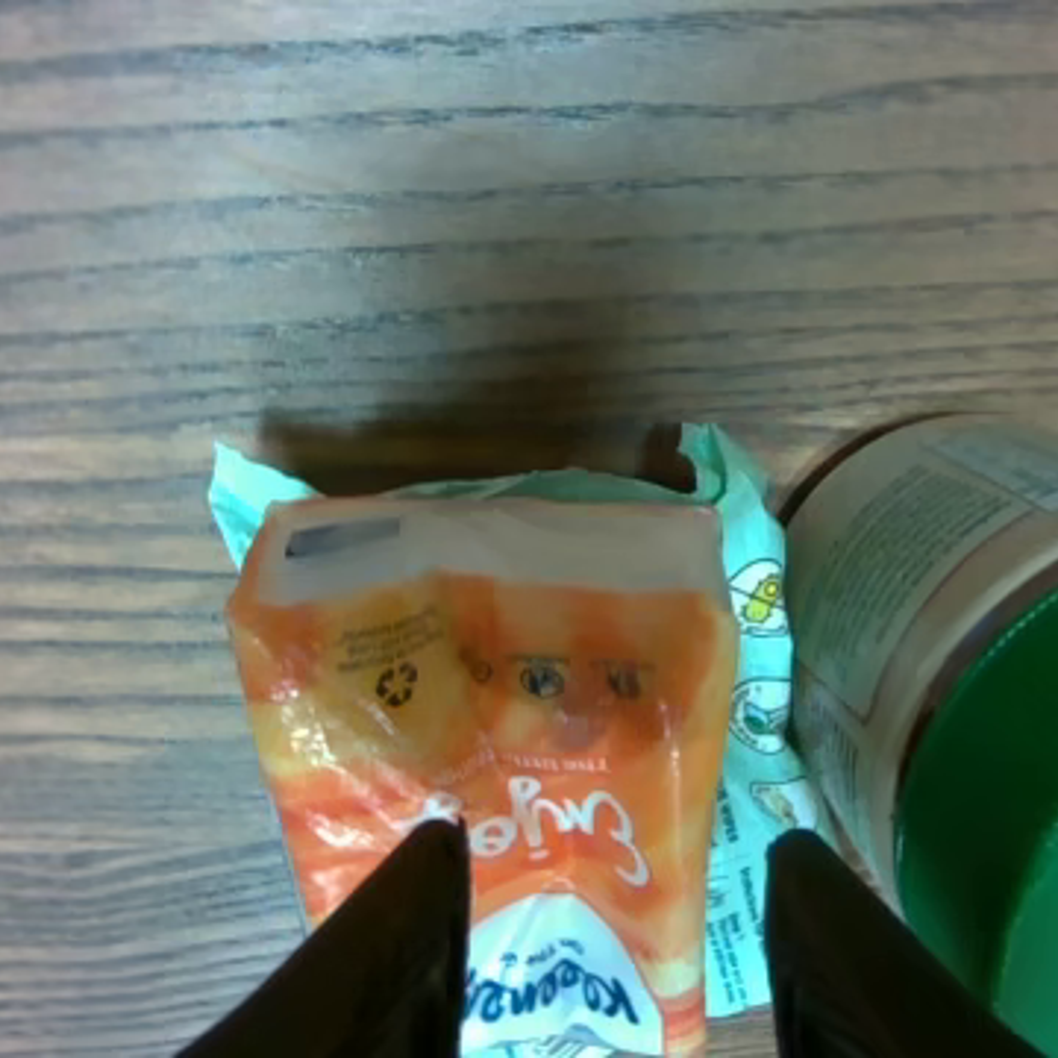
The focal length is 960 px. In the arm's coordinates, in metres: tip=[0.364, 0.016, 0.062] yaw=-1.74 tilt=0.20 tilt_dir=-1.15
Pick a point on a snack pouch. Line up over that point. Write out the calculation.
Snack pouch: pixel (489, 642)
Where the gripper would land: (561, 608)
Error right in the picture ≈ -0.012 m
Error up in the picture ≈ 0.018 m (as if seen from straight overhead; perspective puts the point's pixel below the landing spot)
Picture right, in the arm's axes = (cos(yaw), sin(yaw)) = (cos(-1.74), sin(-1.74)) = (-0.168, -0.986)
Picture up, in the arm's axes = (-sin(yaw), cos(yaw)) = (0.986, -0.168)
Move = error right · picture right + error up · picture up = -0.012 · (-0.168, -0.986) + 0.018 · (0.986, -0.168) = (0.020, 0.009) m
New position = tip + move = (0.364, 0.016) + (0.020, 0.009) = (0.384, 0.025) m
Distance to move = √(0.020² + 0.009²) = 0.022 m
Lined up to begin with (within 0.02 m)? 0.022 ≥ 0.02, so no
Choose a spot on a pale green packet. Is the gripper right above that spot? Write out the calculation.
Pale green packet: pixel (768, 797)
Where the gripper would land: (561, 608)
Error right in the picture ≈ 0.028 m
Error up in the picture ≈ -0.020 m
Picture right, in the arm's axes = (cos(yaw), sin(yaw)) = (cos(-1.74), sin(-1.74)) = (-0.168, -0.986)
Picture up, in the arm's axes = (-sin(yaw), cos(yaw)) = (0.986, -0.168)
Move = error right · picture right + error up · picture up = 0.028 · (-0.168, -0.986) + (-0.020) · (0.986, -0.168) = (-0.024, -0.024) m
New position = tip + move = (0.364, 0.016) + (-0.024, -0.024) = (0.340, -0.008) m
Distance to move = √((-0.024)² + (-0.024)²) = 0.034 m
Lined up (within 0.02 m)? 0.034 ≥ 0.02, so no
